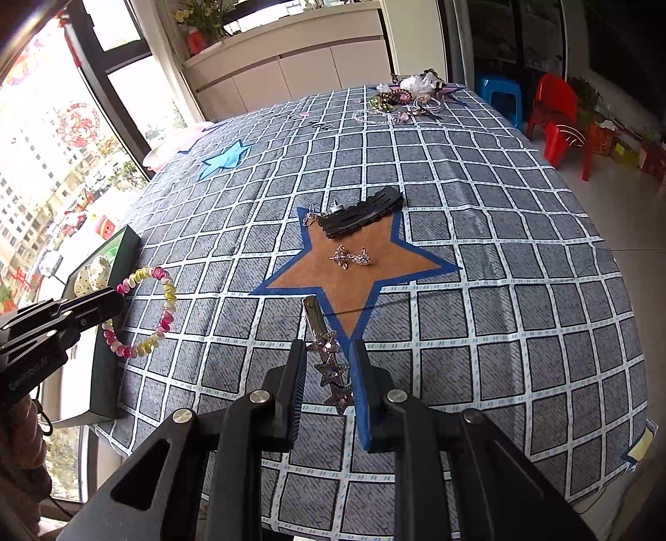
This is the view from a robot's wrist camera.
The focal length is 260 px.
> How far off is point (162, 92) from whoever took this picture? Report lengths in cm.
101.1
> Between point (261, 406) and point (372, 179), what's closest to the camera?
point (261, 406)
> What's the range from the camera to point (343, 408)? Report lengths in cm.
11.6
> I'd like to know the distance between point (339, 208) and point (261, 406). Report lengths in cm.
19.7
